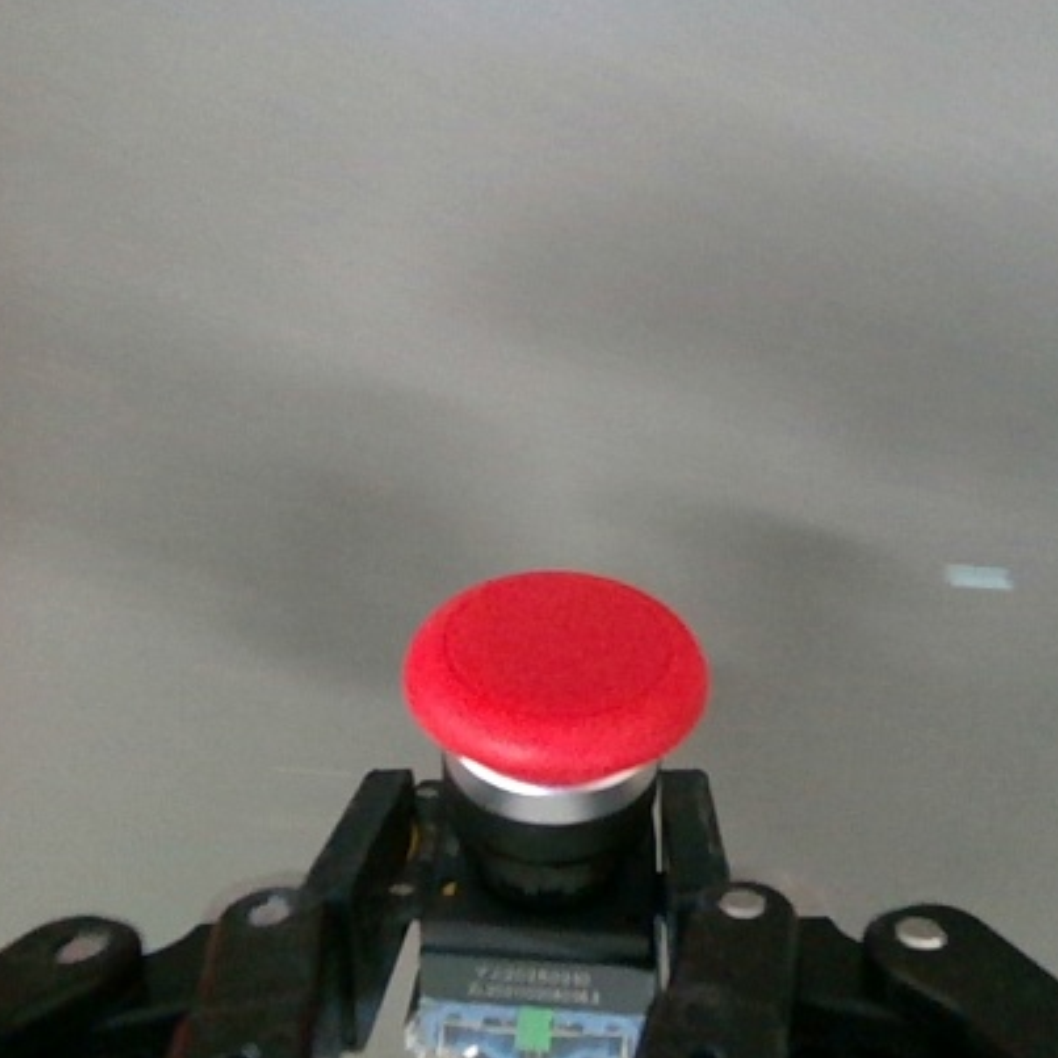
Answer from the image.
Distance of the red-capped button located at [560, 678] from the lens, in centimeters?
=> 12.5 centimeters
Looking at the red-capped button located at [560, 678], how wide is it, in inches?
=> 1.5 inches
